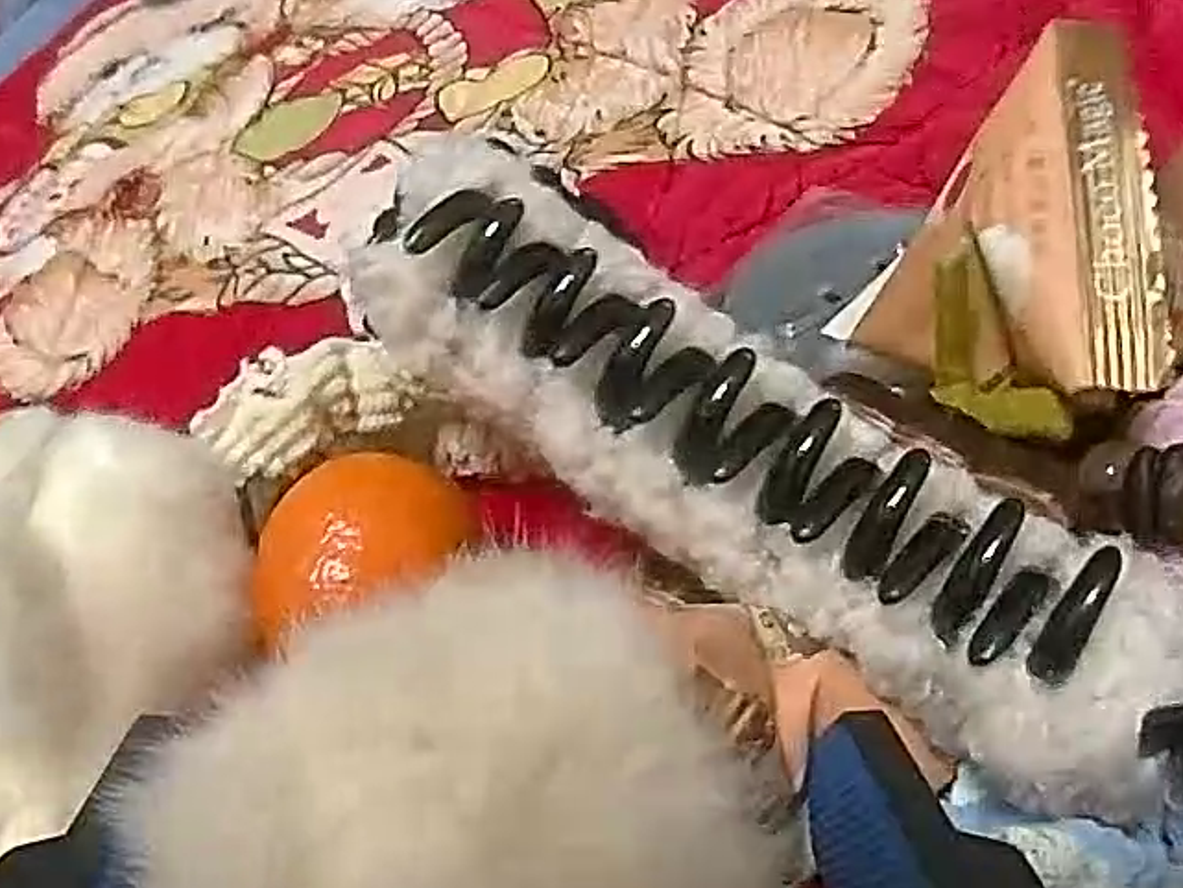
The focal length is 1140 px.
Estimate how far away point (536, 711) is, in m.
0.10
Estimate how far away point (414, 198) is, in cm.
14.9
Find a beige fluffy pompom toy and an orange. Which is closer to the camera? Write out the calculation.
Beige fluffy pompom toy: pixel (460, 850), depth ≈ 9.4 cm
Orange: pixel (360, 545), depth ≈ 15.1 cm
Depths: 9.4 < 15.1
Closer: beige fluffy pompom toy
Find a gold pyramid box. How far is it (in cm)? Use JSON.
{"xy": [1069, 220], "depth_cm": 12.2}
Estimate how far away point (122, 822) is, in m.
0.10
